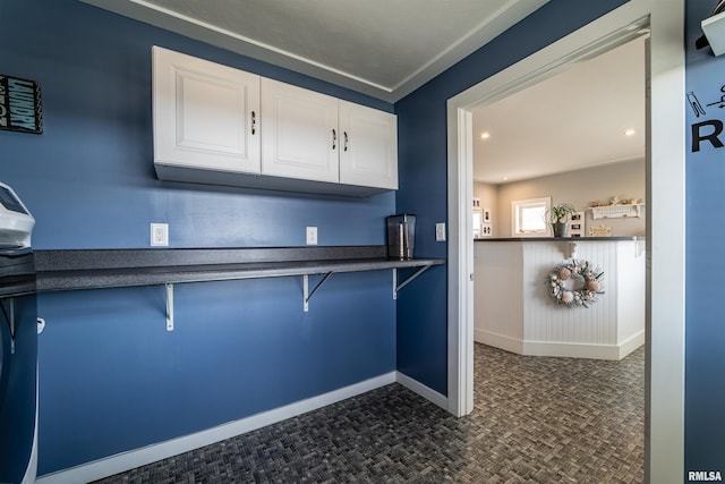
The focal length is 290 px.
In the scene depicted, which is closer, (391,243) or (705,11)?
(705,11)

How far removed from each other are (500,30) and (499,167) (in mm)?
3975

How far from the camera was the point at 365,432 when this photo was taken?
1.75 meters

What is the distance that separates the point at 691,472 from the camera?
3.38 ft

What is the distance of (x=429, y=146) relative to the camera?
2.12 meters

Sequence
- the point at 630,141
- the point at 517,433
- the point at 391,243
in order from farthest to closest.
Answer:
the point at 630,141 > the point at 391,243 > the point at 517,433

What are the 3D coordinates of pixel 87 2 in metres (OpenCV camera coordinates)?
(-1.29, -1.12, 1.38)

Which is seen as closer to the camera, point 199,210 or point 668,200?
point 668,200

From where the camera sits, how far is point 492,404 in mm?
2047

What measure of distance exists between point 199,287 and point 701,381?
2173 millimetres

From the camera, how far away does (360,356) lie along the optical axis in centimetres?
221

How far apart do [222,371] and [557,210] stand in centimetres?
325

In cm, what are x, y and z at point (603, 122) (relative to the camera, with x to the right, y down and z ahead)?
(264, -130, 323)

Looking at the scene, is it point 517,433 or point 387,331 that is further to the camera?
point 387,331

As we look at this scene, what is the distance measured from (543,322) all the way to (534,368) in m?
0.50

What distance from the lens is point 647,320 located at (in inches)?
44.7

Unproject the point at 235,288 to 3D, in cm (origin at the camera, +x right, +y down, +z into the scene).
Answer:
(-75, 27, 173)

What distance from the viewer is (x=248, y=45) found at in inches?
66.3

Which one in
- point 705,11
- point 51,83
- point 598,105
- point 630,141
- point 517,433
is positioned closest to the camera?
point 705,11

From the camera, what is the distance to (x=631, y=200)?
15.8ft

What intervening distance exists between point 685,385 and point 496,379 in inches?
59.5

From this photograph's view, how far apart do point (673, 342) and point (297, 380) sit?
1.86 metres

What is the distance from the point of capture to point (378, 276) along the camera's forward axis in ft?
7.55
